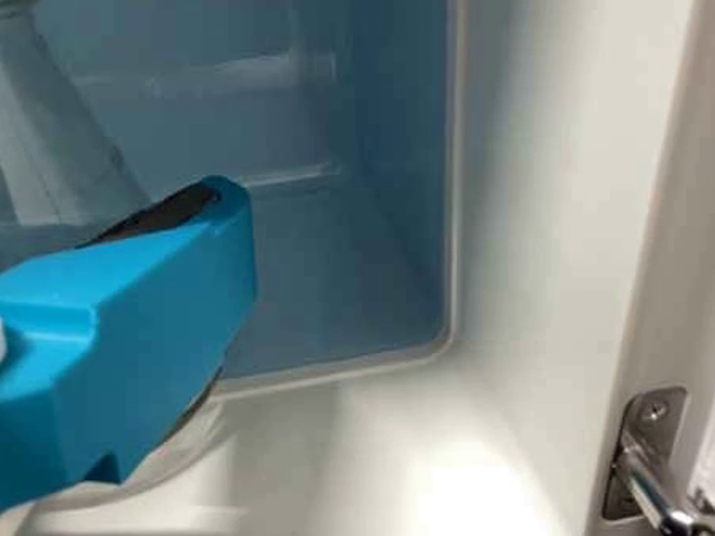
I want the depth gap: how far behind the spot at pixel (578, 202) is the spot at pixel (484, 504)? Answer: Around 1.4 in.
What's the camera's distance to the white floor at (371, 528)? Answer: Around 6.0 in.
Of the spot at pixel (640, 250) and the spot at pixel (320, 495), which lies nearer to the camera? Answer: The spot at pixel (640, 250).
